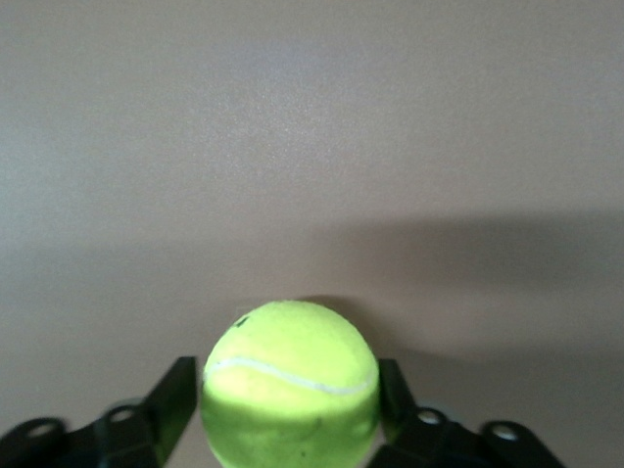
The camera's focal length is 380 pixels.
> Work out whether point 227,241 or the tennis ball seen at 291,376 is the more distant one.
[A] the tennis ball seen at 291,376
[B] point 227,241
B
> In this picture, how far from the camera is point 214,35?
[A] 0.158 m
[B] 0.325 m
A
> closest to cam between point 55,248 and point 436,16?
[A] point 55,248
[B] point 436,16
B
> Where along the depth axis is point 452,115, counting from the camera?
[A] 0.278 m
[B] 0.074 m
[C] 0.143 m
[D] 0.539 m
C
